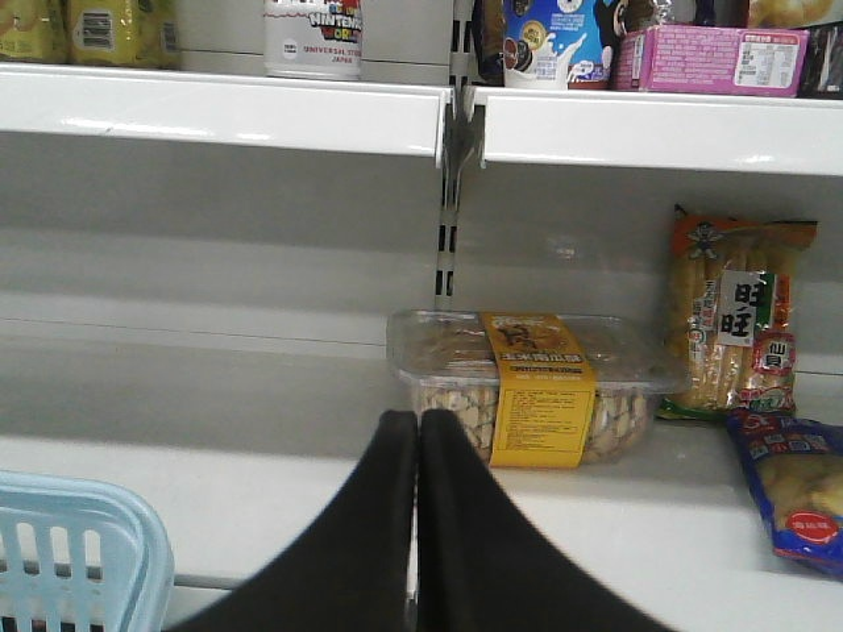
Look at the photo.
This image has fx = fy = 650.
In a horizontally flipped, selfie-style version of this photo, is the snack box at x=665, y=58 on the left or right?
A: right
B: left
B
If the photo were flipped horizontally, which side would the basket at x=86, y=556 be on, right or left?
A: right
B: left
A
